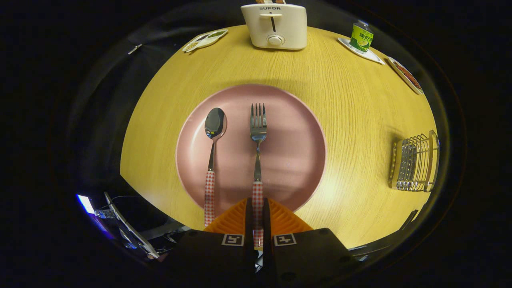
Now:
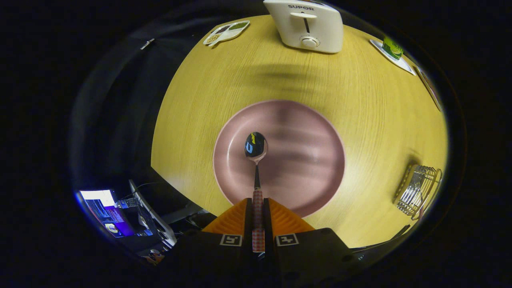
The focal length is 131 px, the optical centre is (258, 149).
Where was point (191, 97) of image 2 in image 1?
[163, 98]
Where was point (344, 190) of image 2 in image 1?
[328, 177]
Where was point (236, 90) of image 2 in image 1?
[204, 87]
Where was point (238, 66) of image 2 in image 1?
[209, 67]
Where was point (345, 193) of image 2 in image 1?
[330, 180]
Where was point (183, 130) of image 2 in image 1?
[151, 130]
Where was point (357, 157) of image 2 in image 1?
[333, 138]
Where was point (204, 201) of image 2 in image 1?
[169, 208]
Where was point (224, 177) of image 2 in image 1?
[186, 173]
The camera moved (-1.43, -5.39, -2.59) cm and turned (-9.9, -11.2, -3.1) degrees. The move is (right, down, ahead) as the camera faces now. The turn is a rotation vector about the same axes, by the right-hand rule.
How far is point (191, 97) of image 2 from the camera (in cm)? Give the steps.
Match in image 1: (163, 98)
Lens distortion: too large to triangulate
Depth ≈ 29.3 cm
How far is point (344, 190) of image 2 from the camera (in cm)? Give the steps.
Match in image 1: (328, 177)
Lens distortion: too large to triangulate
Depth ≈ 17.1 cm
